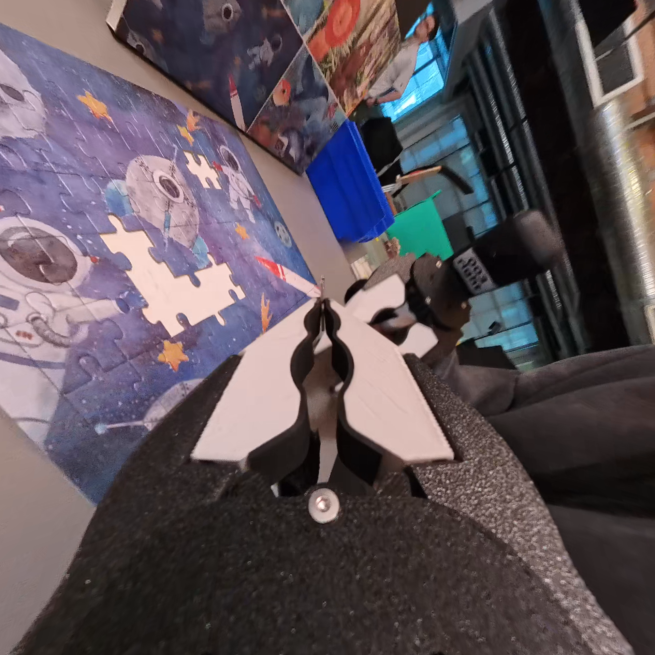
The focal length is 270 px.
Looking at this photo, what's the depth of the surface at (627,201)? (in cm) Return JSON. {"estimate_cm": 270.9}
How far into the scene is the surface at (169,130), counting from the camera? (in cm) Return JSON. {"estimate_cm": 21.5}
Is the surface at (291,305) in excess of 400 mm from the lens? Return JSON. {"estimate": false}
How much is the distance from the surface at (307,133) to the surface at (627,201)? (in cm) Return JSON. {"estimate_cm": 389.4}
